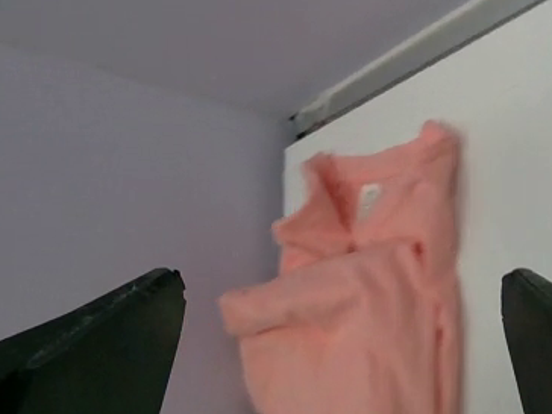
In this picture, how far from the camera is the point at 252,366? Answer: It's about 0.555 m away.
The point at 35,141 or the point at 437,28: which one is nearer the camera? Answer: The closer one is the point at 437,28.
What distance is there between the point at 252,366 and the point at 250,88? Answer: Around 0.277 m.
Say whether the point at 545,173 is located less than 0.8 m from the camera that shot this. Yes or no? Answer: Yes
